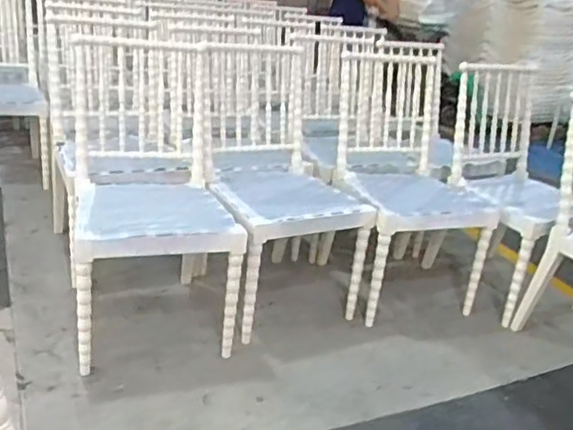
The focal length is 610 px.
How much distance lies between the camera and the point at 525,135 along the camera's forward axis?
251.0 cm

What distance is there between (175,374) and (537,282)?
1307mm

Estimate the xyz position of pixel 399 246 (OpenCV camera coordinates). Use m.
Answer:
(0.488, 0.138, 2.623)

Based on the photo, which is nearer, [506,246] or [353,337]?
[353,337]

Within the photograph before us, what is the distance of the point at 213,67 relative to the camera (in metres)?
2.072

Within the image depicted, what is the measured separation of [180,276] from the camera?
7.556 feet

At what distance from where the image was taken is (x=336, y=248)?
2572 mm

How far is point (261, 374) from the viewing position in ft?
6.006

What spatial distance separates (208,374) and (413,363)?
701mm

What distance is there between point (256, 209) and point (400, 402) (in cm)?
72.0

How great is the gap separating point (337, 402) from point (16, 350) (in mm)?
969

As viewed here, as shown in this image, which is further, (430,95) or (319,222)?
(430,95)

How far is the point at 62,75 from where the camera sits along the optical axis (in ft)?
8.091

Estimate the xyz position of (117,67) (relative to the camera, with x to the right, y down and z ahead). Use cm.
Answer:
(-54.0, -47.2, 194.2)

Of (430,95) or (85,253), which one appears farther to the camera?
(430,95)

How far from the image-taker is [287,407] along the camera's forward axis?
1.697 m

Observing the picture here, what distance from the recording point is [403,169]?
255.0 centimetres

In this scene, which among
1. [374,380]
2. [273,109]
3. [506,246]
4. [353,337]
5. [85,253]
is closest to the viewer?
[85,253]

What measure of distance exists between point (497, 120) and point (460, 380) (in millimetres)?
1108

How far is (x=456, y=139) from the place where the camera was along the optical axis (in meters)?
2.443

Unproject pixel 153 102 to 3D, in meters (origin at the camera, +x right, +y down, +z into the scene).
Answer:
(-0.451, -0.379, 2.054)

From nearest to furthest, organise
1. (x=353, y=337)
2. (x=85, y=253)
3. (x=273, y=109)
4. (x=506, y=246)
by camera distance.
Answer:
1. (x=85, y=253)
2. (x=353, y=337)
3. (x=273, y=109)
4. (x=506, y=246)

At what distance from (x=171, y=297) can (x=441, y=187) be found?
3.715 ft
